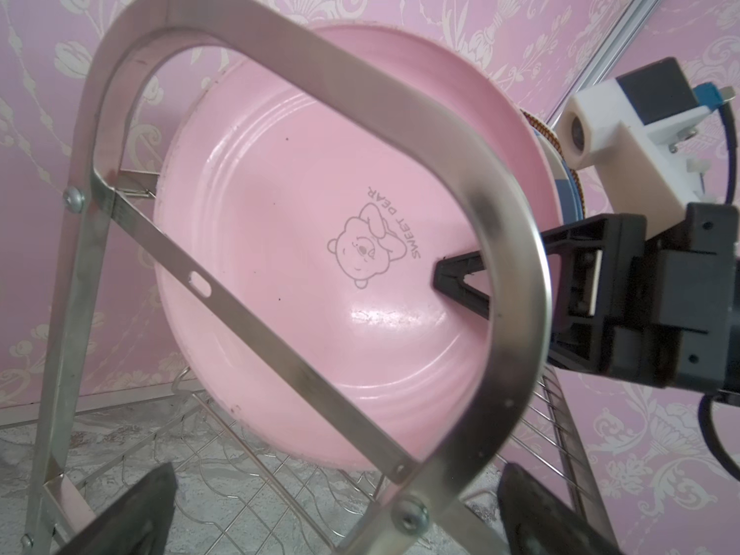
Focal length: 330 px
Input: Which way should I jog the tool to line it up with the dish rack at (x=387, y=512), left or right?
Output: right
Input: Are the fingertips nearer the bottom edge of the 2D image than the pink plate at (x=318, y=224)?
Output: yes
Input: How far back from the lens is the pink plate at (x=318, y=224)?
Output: 7.5 in
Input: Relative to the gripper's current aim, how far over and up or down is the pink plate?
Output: 0.3 in to the left; 1.4 in up
